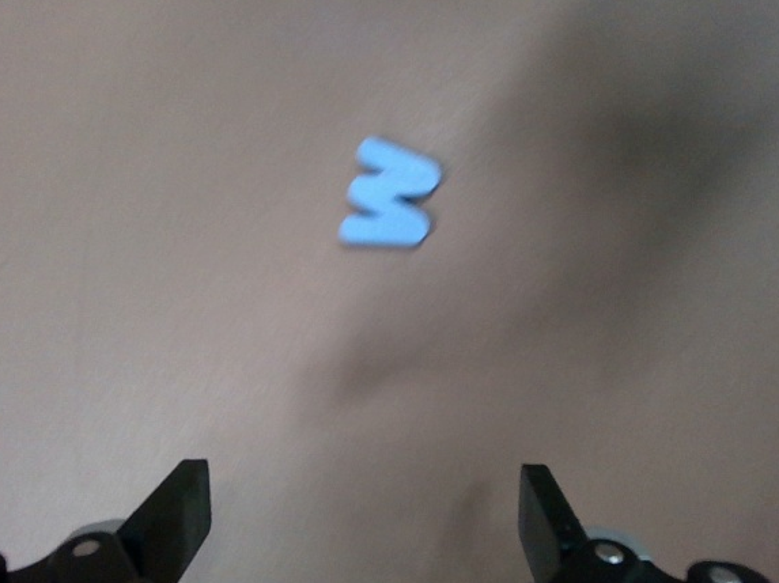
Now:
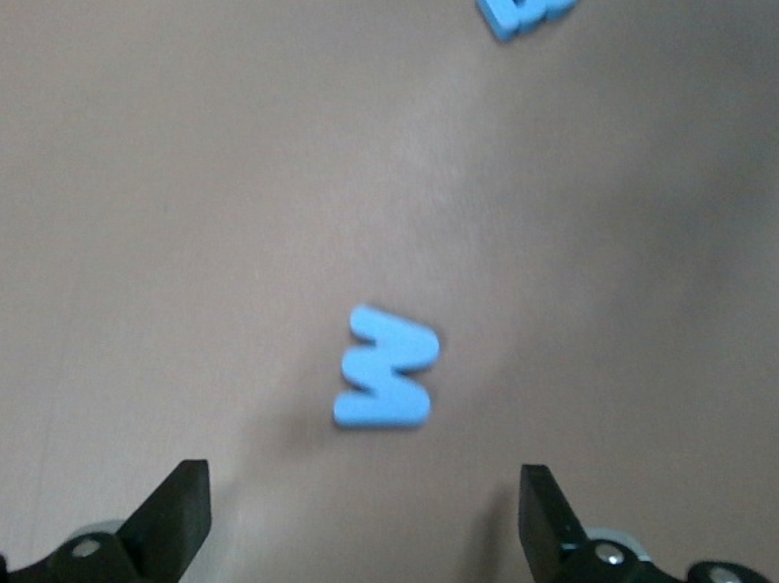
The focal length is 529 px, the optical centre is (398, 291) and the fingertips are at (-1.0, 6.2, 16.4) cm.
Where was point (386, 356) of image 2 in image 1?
[391, 184]
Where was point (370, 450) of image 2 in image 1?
[372, 268]
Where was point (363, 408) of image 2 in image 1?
[368, 229]
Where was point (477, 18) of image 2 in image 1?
out of view
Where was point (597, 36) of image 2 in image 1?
out of view
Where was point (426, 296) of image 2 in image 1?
[430, 132]
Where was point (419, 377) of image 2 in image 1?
[421, 203]
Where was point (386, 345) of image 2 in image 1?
[391, 175]
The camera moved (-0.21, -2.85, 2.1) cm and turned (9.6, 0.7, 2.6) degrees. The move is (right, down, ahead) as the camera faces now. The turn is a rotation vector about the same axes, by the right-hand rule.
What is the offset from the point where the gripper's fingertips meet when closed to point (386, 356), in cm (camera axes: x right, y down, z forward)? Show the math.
Match in image 1: (391, 184)
Lens distortion: small
Corrected for the turn = (391, 184) rotated by (-9.6, -0.7, -2.6) degrees = (382, 275)
Shift in y = 275 - 356 = -81 px
Pixels from centre = 275 - 291 = -16 px
Depth = (focal length * move down - pixels from centre * move ahead) / shift = (529 * (-2.85) - (-16) * 2.1) / (-81) = (-1507.65 - (-33.6)) / (-81) = -1474.05 / (-81) = 18.2 cm
Right of the camera = (x - centre x) * depth / focal length = (386 - 398) * 18.2 / 529 = -0.4 cm
Down from the camera = (y - centre y) * depth / focal length = (356 - 291) * 18.2 / 529 = 2.2 cm
From the fingertips = (right, down, depth) - fingertips = (-0.4, 2.2, 18.2) - (-1.0, 6.2, 16.4) = (0.6, -4.0, 1.8) cm
Between the fingers? no
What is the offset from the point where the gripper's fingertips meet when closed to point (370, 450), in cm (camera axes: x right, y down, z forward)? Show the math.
Match in image 1: (372, 268)
Lens distortion: small
Corrected for the turn = (372, 268) rotated by (-9.6, -0.7, -2.6) degrees = (366, 358)
Shift in y = 358 - 450 = -92 px
Pixels from centre = 358 - 291 = 67 px
Depth = (focal length * move down - pixels from centre * move ahead) / shift = (529 * (-2.85) - 67 * 2.1) / (-92) = (-1507.65 - 140.7) / (-92) = -1648.35 / (-92) = 17.9 cm
Right of the camera = (x - centre x) * depth / focal length = (370 - 398) * 17.9 / 529 = -0.9 cm
Down from the camera = (y - centre y) * depth / focal length = (450 - 291) * 17.9 / 529 = 5.4 cm
From the fingertips = (right, down, depth) - fingertips = (-0.9, 5.4, 17.9) - (-1.0, 6.2, 16.4) = (0.1, -0.8, 1.5) cm
Between the fingers? no
